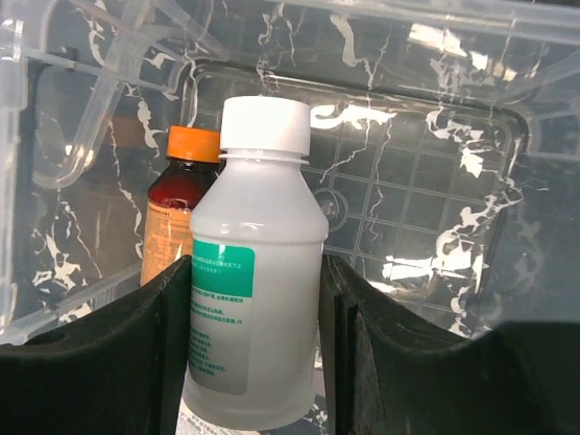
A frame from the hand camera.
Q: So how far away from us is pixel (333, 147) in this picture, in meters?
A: 0.236 m
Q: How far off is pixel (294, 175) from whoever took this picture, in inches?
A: 5.1 in
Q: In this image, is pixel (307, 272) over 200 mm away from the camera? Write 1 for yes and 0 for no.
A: 0
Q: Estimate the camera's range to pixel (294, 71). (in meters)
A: 0.231 m
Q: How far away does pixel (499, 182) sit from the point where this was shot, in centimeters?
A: 22.8 cm
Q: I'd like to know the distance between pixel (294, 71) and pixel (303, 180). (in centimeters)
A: 12.1 cm
